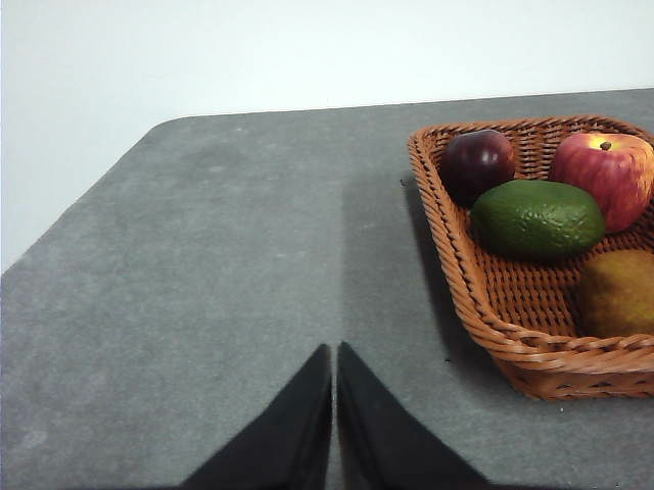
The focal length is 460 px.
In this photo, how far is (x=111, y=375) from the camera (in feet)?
0.909

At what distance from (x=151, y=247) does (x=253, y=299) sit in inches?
4.90

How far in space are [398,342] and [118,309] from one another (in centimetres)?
19.7

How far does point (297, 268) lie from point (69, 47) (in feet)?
1.770

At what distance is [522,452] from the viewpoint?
221 mm

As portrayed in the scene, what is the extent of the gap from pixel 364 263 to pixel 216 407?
155 mm

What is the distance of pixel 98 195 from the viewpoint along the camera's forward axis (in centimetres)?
49.2

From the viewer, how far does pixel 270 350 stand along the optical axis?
0.939 ft

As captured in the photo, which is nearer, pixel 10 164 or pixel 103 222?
pixel 103 222

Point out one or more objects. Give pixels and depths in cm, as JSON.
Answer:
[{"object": "brown wicker basket", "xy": [481, 297], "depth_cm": 22.0}, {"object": "dark red fruit", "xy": [477, 163], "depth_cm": 36.9}, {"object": "tan-brown fruit", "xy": [619, 295], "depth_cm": 25.0}, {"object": "green fruit", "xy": [536, 216], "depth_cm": 30.0}, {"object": "red-yellow apple", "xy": [605, 176], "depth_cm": 31.9}]

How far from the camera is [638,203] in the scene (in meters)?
0.324

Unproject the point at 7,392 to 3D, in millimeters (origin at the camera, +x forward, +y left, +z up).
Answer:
(270, 190, -86)

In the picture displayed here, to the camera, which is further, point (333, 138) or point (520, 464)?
point (333, 138)

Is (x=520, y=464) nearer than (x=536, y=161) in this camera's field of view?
Yes

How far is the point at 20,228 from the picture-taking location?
793 millimetres

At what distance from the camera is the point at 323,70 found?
0.676 meters

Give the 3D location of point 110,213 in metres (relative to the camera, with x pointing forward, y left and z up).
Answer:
(0.453, 0.217, 0.031)

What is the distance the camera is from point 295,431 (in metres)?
0.081
